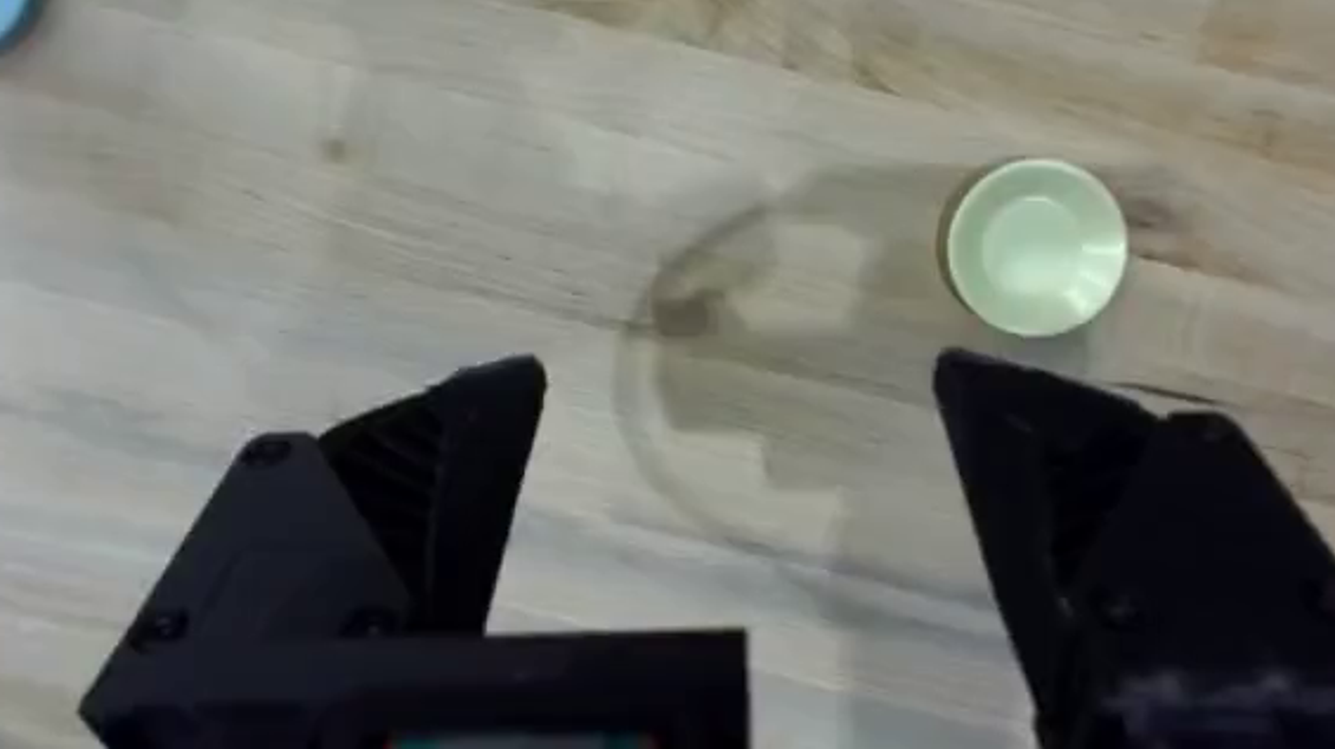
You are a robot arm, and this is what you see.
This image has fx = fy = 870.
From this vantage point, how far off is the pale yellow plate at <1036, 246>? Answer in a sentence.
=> Measured from the camera, the pale yellow plate at <1036, 246> is 39.1 centimetres away.
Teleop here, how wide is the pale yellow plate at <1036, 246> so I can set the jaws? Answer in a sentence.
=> The pale yellow plate at <1036, 246> is approximately 8.4 centimetres in width.
